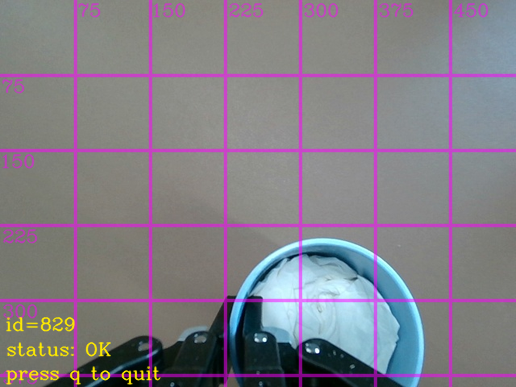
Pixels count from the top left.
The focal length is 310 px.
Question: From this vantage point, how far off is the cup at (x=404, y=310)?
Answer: Approximately 14.1 cm

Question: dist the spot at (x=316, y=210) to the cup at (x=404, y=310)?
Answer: Approximately 11.3 cm

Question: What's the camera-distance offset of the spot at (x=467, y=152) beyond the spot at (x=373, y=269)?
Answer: Approximately 9.2 cm

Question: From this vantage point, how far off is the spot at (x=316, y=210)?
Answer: Approximately 24.4 cm

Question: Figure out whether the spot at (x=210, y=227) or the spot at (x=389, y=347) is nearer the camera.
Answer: The spot at (x=389, y=347)

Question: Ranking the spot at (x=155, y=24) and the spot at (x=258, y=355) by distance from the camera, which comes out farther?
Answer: The spot at (x=155, y=24)

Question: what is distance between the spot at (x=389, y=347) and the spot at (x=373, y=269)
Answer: Approximately 3.5 cm

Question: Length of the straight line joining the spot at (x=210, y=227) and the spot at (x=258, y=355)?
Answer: Approximately 15.4 cm

